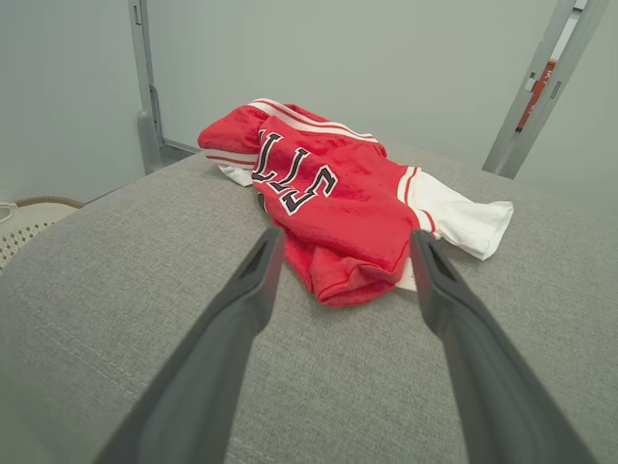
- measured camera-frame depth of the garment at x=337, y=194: 28 centimetres
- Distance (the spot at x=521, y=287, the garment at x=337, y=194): 18 centimetres
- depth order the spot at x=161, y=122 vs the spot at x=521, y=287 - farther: The spot at x=161, y=122
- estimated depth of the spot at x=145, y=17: 87 centimetres
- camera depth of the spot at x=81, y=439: 19 centimetres
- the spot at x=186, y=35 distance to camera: 86 centimetres
